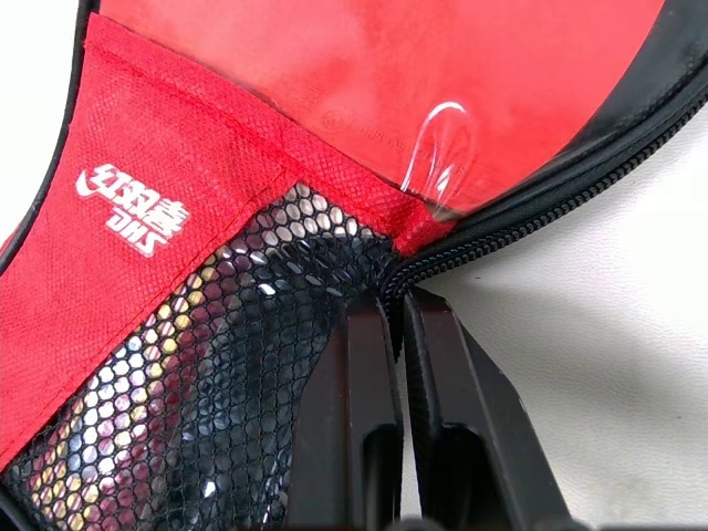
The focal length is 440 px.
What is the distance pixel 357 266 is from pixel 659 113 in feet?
0.219

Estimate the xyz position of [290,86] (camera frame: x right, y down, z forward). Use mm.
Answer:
(-14, -45, 108)

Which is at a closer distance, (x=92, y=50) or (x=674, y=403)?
(x=674, y=403)

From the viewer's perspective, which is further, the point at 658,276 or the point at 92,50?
the point at 92,50

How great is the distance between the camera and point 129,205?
12.2 cm

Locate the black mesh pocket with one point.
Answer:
[211, 386]

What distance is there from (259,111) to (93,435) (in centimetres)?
9.5

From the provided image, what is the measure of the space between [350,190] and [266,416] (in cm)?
5.4

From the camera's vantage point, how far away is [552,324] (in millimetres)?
100

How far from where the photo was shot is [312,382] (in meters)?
0.068

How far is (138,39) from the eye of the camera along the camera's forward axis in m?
0.130

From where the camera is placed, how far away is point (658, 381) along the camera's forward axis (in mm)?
93

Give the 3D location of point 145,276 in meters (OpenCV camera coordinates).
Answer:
(-0.053, 0.003, 0.114)

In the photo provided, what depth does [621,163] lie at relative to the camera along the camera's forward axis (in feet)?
0.276

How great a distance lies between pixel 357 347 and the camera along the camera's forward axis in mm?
72

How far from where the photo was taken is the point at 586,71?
0.086 meters

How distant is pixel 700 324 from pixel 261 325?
97 millimetres
